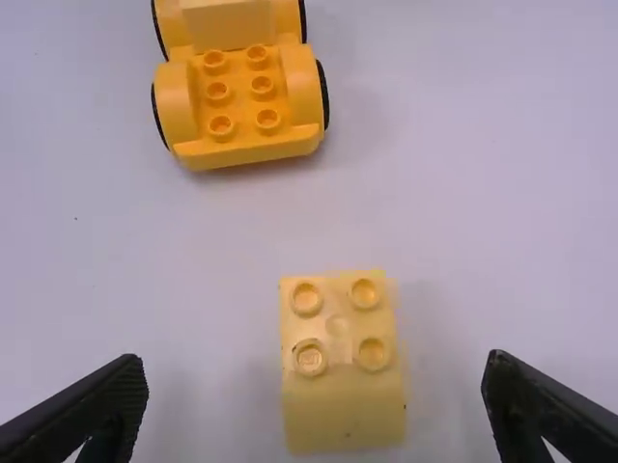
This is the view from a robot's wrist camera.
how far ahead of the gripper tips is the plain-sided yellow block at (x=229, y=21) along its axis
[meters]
About 0.086 meters along the axis.
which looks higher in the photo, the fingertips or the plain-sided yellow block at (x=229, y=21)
The plain-sided yellow block at (x=229, y=21) is higher in the photo.
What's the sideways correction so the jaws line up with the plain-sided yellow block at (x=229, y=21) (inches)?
Just about 1.2 inches left.
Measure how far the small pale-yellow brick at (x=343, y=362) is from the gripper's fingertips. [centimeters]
Around 0.8 centimeters to the small pale-yellow brick at (x=343, y=362).
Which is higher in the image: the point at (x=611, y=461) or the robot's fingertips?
The robot's fingertips are higher in the image.
